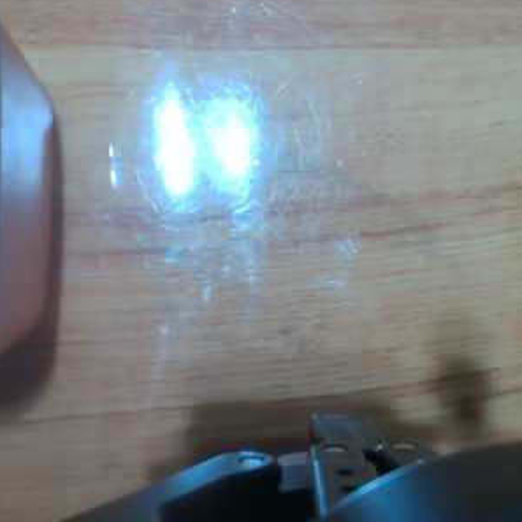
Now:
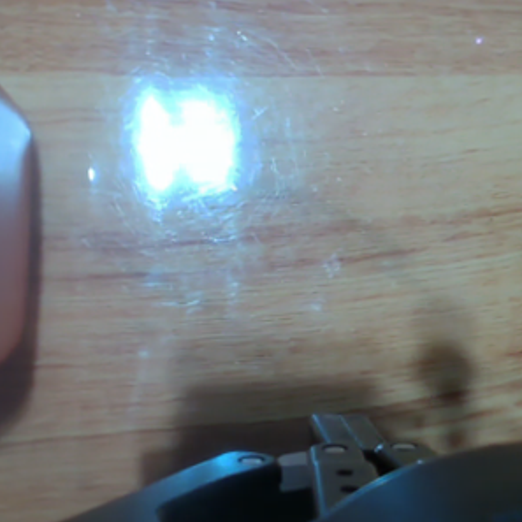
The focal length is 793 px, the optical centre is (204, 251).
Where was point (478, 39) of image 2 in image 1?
[506, 11]
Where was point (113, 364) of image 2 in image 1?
[135, 341]
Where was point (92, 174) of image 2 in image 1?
[113, 149]
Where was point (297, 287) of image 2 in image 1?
[322, 262]
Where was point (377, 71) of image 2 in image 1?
[402, 43]
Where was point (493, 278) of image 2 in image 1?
[521, 253]
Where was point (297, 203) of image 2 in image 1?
[322, 177]
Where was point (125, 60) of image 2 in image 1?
[147, 34]
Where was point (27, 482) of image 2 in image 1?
[49, 459]
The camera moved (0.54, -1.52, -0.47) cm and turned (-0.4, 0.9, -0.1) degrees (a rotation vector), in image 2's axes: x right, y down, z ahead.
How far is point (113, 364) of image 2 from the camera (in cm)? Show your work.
Match in image 1: (135, 341)
Lens distortion: small
Without the rotation = (135, 341) rotated by (0.4, -0.9, 0.1) degrees = (122, 335)
Parallax in y = 335 − 364 = -29 px
Pixels from centre = 335 − 251 = 84 px
Depth = (focal length × move down − pixels from centre × move ahead) / parallax = (793 × (-1.52) − 84 × (-0.47)) / (-29) = (-1205.36 − (-39.48)) / (-29) = -1165.88 / (-29) = 40.2 cm
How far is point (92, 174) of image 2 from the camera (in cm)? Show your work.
Match in image 1: (113, 149)
Lens distortion: small
Without the rotation = (113, 149) rotated by (0.4, -0.9, 0.1) degrees = (100, 143)
Parallax in y = 143 − 174 = -31 px
Pixels from centre = 143 − 251 = -108 px
Depth = (focal length × move down − pixels from centre × move ahead) / parallax = (793 × (-1.52) − (-108) × (-0.47)) / (-31) = (-1205.36 − 50.76) / (-31) = -1256.12 / (-31) = 40.5 cm
